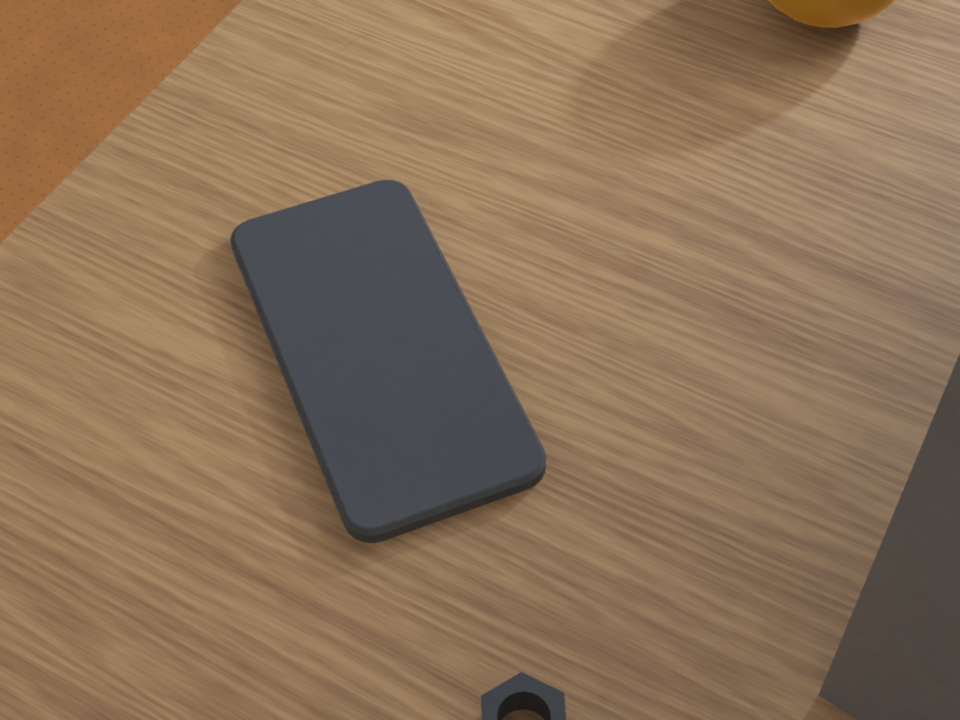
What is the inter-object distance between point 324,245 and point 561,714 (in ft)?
0.696

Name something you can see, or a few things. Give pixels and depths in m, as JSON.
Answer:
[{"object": "phone", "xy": [385, 361], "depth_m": 0.537}]

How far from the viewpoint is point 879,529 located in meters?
0.502

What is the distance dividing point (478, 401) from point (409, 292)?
0.186ft

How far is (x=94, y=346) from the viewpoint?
1.813 feet

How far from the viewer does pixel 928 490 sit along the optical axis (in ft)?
1.186

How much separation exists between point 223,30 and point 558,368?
23.6 centimetres

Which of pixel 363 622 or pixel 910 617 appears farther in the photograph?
pixel 363 622

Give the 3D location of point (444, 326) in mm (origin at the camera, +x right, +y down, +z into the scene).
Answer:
(-13, -12, 546)

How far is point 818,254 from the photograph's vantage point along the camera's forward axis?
0.575m

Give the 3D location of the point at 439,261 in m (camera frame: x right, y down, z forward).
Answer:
(-0.015, -0.038, 0.565)

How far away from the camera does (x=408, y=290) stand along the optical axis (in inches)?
21.91

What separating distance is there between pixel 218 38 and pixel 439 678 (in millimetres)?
322

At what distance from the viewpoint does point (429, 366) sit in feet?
1.755

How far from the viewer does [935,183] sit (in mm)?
597

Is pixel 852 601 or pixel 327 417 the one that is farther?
pixel 327 417

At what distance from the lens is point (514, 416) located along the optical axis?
0.521m

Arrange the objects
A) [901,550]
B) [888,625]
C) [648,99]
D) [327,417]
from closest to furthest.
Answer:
[901,550]
[888,625]
[327,417]
[648,99]
